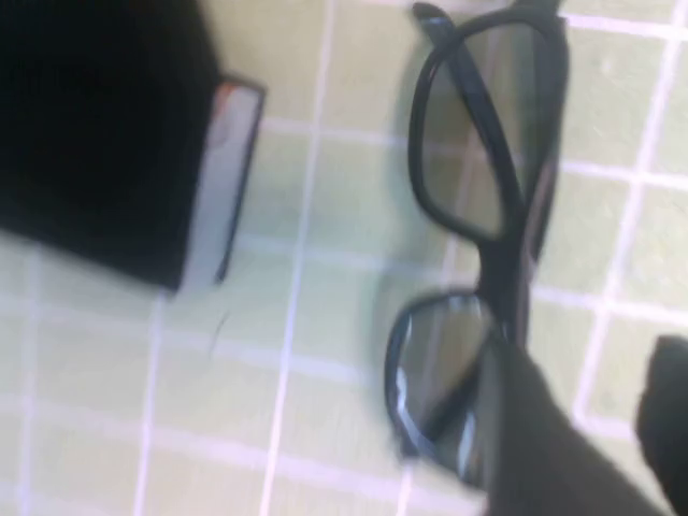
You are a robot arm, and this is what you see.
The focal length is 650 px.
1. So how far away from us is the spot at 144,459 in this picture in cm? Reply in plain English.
The scene depth at the spot at 144,459 is 24.5 centimeters.
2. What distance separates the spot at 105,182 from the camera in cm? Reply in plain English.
The scene depth at the spot at 105,182 is 19.1 centimeters.
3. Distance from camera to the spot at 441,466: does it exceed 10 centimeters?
Yes
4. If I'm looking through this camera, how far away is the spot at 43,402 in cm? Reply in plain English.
In this image, the depth of the spot at 43,402 is roughly 24.6 centimeters.
